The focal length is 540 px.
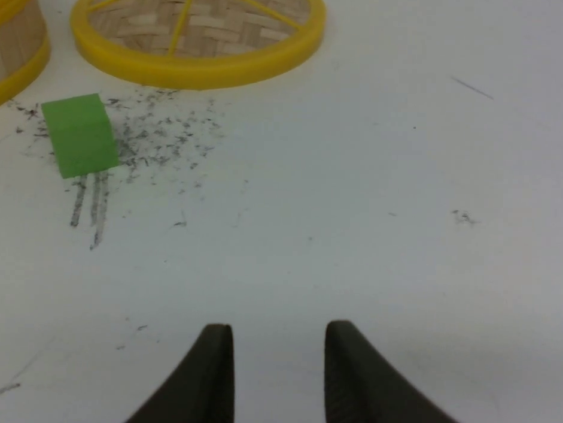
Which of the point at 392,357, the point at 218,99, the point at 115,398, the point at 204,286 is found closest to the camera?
the point at 115,398

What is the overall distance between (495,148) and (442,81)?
0.088 metres

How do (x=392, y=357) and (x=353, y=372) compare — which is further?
(x=392, y=357)

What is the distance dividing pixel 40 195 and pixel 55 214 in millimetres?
22

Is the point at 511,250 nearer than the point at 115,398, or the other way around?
the point at 115,398

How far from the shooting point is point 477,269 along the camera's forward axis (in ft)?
0.932

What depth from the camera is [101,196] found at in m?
0.316

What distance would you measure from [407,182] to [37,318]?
0.220m

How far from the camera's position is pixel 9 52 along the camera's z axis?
1.244 ft

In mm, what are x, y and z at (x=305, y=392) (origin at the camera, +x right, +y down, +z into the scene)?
(10, 77, 229)

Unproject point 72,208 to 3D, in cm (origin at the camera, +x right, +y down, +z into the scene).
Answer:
(-12.1, -0.2, 30.8)

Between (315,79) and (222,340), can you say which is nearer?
(222,340)

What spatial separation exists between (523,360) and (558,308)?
4.0cm

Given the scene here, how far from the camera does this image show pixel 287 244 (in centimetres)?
29.3

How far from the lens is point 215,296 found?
0.868 feet

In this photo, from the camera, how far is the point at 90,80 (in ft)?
1.359

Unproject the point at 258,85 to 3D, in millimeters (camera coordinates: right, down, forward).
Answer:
(-18, -96, 416)

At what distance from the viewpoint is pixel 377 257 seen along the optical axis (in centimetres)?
28.8

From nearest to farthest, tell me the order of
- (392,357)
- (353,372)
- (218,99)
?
(353,372), (392,357), (218,99)

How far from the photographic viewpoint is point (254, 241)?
293 mm

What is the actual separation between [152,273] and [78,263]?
0.133ft

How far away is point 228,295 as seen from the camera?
0.266 metres

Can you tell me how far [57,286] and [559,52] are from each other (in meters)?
0.430
